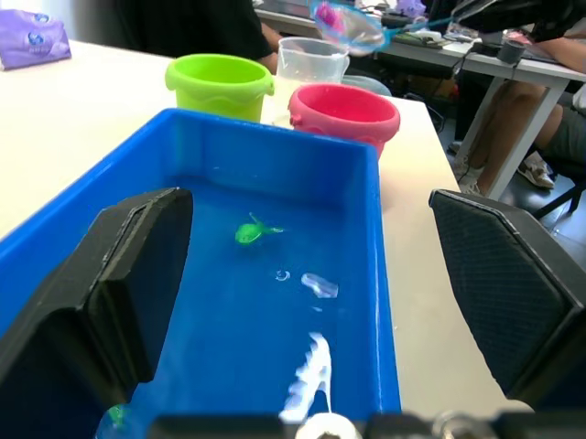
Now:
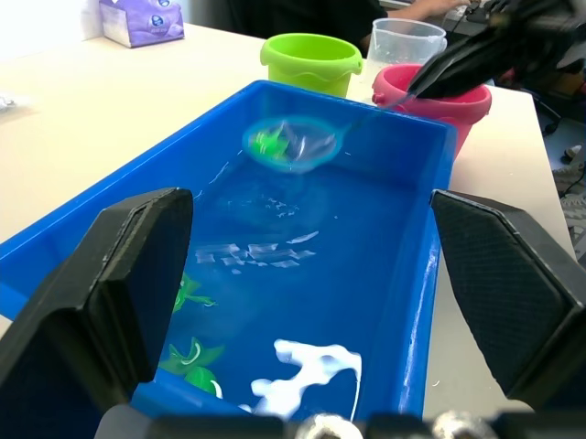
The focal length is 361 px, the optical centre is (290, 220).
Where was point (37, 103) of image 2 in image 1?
out of view
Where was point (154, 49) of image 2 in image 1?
[36, 72]
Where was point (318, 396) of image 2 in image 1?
out of view
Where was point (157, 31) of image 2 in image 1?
[37, 51]
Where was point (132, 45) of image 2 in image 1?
[6, 67]
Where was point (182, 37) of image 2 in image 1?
[69, 57]
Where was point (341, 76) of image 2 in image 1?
[254, 99]
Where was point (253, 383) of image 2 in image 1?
out of view
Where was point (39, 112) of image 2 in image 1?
out of view
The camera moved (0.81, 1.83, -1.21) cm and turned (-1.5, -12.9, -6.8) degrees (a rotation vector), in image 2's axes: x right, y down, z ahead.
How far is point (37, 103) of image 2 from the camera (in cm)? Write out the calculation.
Same point in image 1: out of view, so can't triangulate
Depth by eye ≈ 46.2 cm
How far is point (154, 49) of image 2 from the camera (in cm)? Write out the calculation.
Same point in image 1: (36, 72)
Lens distortion: small
Corrected for the turn = (36, 72) rotated by (1.5, 12.9, 6.8) degrees = (157, 57)
Shift in y = 57 − 49 = 8 px, too small to triangulate
Depth by eye ≈ 65.1 cm
